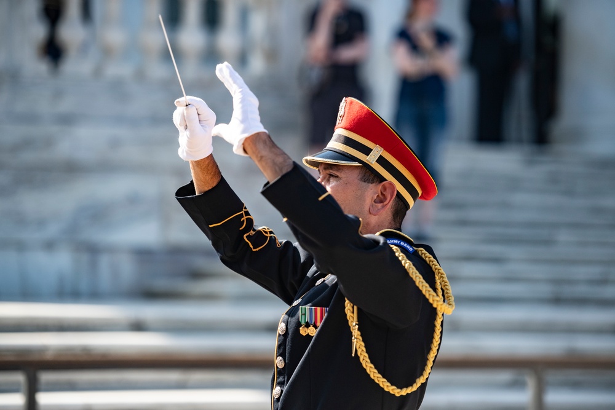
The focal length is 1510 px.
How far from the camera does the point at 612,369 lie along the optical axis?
226 inches

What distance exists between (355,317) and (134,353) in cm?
176

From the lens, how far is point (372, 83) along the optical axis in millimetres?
14570

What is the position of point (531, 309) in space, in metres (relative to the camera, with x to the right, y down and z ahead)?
(1.71, 0.80, 11.48)

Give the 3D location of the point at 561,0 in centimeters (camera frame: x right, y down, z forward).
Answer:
(311, -250, 1842)

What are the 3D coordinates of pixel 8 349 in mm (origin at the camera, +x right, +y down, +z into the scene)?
(-1685, 816, 8500)

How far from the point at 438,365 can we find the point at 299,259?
1.04 m

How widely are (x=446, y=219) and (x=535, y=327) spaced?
277cm

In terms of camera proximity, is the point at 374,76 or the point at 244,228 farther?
the point at 374,76

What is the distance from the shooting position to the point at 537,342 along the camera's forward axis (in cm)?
1048

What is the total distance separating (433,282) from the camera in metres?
4.18

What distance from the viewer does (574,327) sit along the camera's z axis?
36.4ft

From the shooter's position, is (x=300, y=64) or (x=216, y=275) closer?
(x=216, y=275)

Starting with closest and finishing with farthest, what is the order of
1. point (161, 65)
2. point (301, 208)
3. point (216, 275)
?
1. point (301, 208)
2. point (216, 275)
3. point (161, 65)

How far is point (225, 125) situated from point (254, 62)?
11.2m

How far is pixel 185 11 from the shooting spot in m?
14.4

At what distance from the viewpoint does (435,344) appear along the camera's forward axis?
13.7 ft

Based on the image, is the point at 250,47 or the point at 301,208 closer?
the point at 301,208

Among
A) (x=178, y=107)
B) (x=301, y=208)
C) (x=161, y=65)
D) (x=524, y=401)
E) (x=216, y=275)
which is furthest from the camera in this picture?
(x=161, y=65)

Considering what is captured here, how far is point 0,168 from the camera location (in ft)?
40.2

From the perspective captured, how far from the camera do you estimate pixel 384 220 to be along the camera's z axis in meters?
4.43

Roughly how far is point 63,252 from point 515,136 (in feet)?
29.7

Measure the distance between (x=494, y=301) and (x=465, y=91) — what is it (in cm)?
740
